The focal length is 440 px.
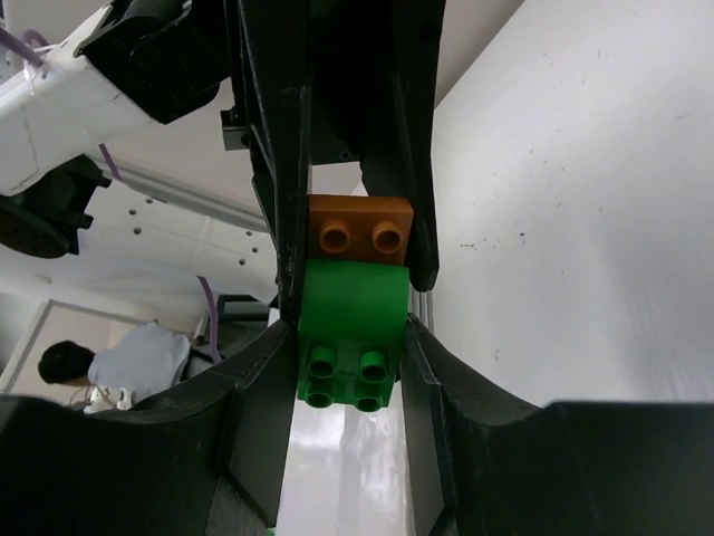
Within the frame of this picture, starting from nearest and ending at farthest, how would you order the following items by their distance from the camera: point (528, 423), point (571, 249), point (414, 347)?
1. point (528, 423)
2. point (414, 347)
3. point (571, 249)

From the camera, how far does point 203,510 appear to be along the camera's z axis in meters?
0.07

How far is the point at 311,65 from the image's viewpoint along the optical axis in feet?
0.42

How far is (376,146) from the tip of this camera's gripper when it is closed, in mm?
65

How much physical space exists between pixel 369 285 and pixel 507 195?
1.075 feet

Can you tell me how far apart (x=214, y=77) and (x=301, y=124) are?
0.481 ft

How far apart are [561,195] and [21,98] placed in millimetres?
384

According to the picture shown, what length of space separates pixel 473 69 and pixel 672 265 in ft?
1.29

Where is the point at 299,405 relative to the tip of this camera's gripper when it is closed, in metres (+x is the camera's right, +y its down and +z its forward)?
(-0.106, 0.215, 0.576)

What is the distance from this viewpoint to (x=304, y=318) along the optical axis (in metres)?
0.13

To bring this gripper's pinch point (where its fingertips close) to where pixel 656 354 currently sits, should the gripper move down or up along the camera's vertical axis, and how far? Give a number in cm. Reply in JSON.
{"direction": "down", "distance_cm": 3.3}

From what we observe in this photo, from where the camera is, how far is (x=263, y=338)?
0.377 feet

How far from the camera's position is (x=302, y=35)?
4.84 inches

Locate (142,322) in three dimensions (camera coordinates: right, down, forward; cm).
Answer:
(-140.3, 35.8, 271.8)

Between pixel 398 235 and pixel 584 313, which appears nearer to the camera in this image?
pixel 398 235

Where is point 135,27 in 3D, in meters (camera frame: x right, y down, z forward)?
(-0.120, -0.123, 0.224)

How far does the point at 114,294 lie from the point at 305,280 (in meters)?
2.88

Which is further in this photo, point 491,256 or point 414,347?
point 491,256

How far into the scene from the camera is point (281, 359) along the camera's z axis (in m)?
0.11

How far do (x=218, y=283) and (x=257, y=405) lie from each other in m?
0.39

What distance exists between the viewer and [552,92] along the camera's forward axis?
1.335 feet

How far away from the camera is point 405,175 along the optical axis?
137mm

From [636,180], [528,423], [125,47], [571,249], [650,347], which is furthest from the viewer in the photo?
[571,249]

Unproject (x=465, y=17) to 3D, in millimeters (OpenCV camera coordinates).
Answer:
(123, -307, 539)

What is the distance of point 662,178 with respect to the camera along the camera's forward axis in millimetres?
283

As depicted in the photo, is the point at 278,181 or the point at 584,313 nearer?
the point at 278,181

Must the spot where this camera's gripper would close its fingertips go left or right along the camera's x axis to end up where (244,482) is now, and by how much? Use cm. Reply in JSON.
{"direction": "left", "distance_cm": 1.7}
